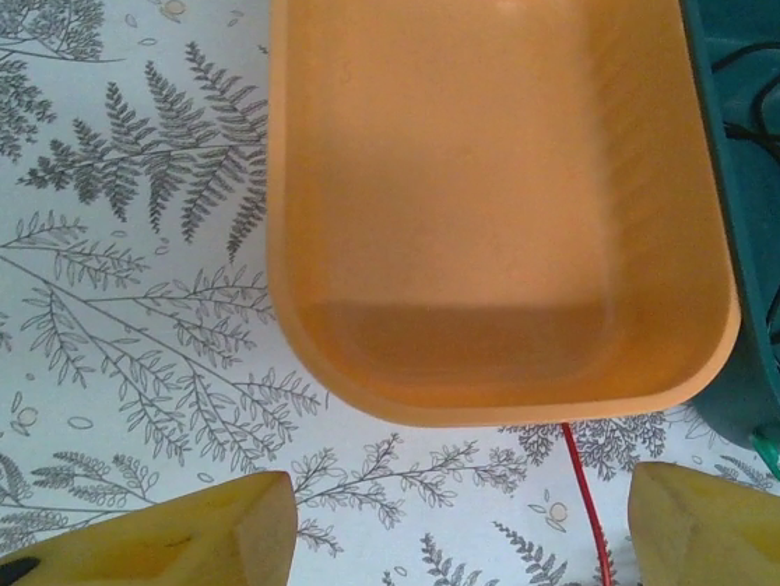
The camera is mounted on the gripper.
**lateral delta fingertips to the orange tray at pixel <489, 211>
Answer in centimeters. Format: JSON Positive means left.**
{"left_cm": -1.5}

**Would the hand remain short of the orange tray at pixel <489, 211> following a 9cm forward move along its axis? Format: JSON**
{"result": true}

